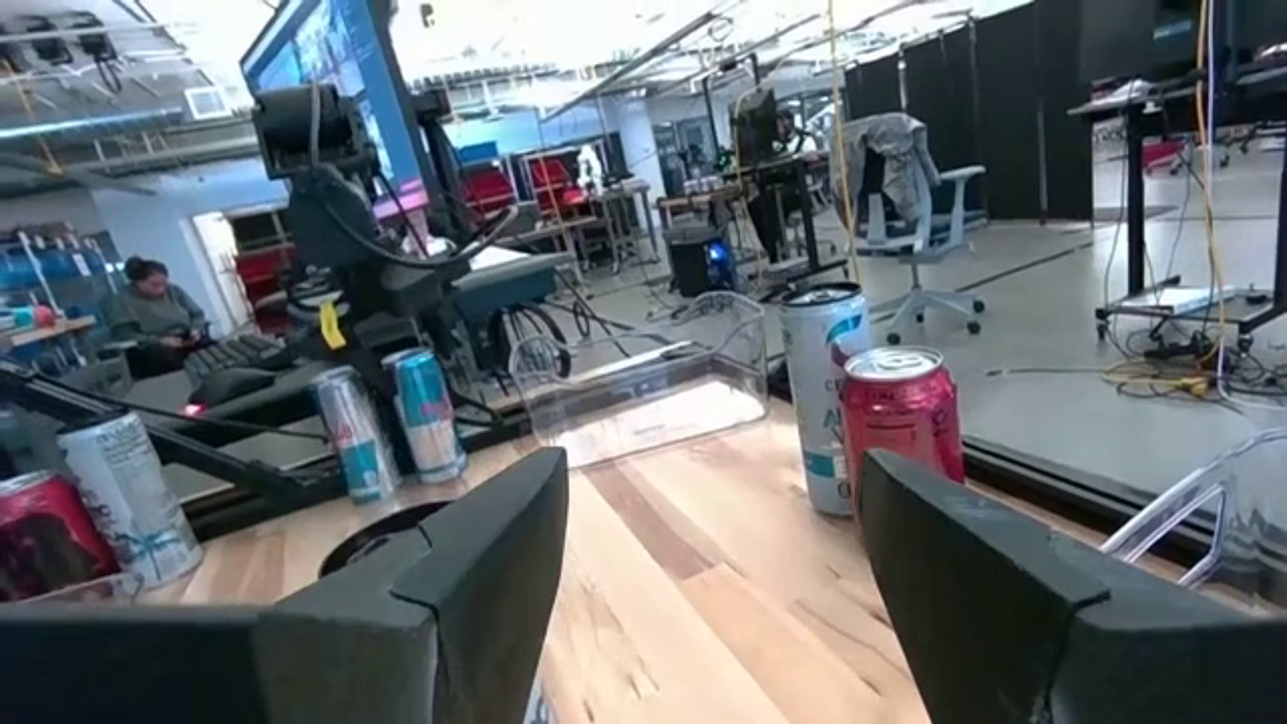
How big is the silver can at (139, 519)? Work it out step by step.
True size ≈ 15.6 cm
Edge pixels: (93, 420), (169, 582)
Size in the image = √((169 - 93)² + (582 - 420)²) = 179 px
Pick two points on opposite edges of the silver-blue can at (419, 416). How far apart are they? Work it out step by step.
True size ≈ 4.9 cm
Edge pixels: (403, 422), (451, 407)
Size in the image = √((451 - 403)² + (422 - 407)²) = 50 px
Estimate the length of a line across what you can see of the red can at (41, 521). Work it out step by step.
True size ≈ 9.6 cm
Edge pixels: (28, 475), (60, 587)
Size in the image = √((60 - 28)² + (587 - 475)²) = 116 px
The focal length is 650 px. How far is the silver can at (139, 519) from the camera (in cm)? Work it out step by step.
Distance from the camera = focal length × true size / size in the image = 650 × 15.6 / 179 = 56.6 cm
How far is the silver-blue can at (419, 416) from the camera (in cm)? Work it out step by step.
Distance from the camera = focal length × true size / size in the image = 650 × 4.9 / 50 = 63.7 cm
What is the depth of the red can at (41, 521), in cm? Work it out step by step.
Distance from the camera = focal length × true size / size in the image = 650 × 9.6 / 116 = 53.8 cm
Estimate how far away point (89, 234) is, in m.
4.410
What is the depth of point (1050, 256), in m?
4.287
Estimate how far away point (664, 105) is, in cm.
526.0
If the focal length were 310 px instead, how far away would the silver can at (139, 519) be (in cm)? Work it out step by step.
Distance from the camera = focal length × true size / size in the image = 310 × 15.6 / 179 = 27.0 cm
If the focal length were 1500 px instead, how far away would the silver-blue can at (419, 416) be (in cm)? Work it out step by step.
Distance from the camera = focal length × true size / size in the image = 1500 × 4.9 / 50 = 147.0 cm
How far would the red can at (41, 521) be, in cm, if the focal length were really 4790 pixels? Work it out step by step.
Distance from the camera = focal length × true size / size in the image = 4790 × 9.6 / 116 = 396.4 cm
